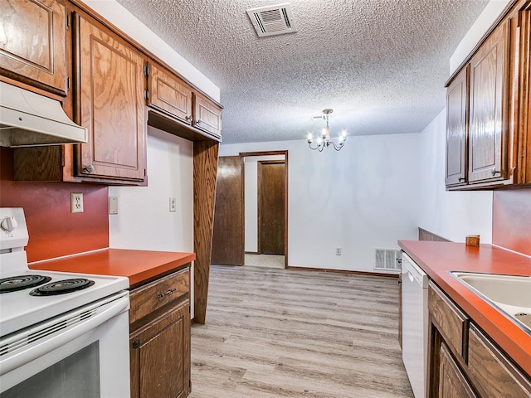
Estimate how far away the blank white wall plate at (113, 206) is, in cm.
187.8
